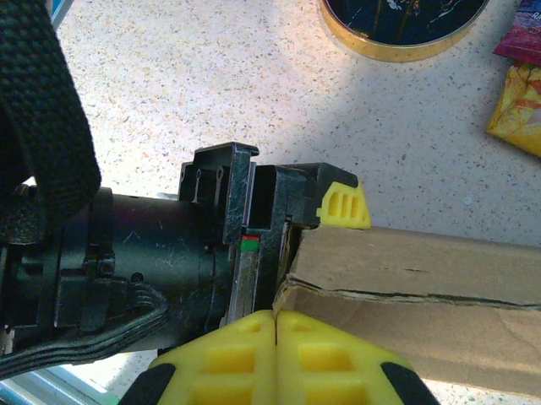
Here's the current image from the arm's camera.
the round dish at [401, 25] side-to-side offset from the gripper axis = right by 11.2cm
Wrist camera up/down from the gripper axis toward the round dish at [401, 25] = up
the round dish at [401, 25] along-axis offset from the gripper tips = 26.3cm
